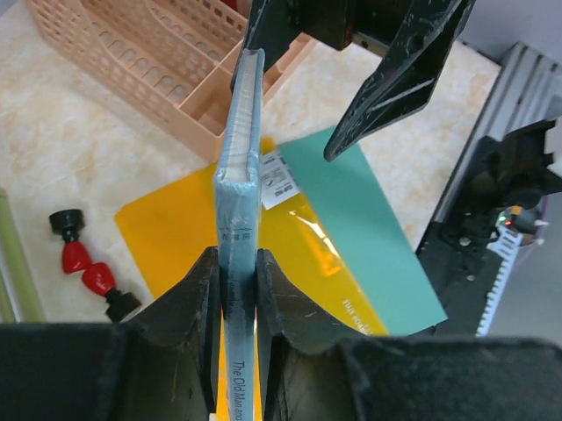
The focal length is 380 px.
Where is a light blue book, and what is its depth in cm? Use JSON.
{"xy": [237, 190], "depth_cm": 10.7}
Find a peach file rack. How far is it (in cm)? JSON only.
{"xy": [157, 47], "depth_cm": 54.3}
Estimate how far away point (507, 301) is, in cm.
53.5
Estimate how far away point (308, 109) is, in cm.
58.3
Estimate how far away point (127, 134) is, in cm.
53.7
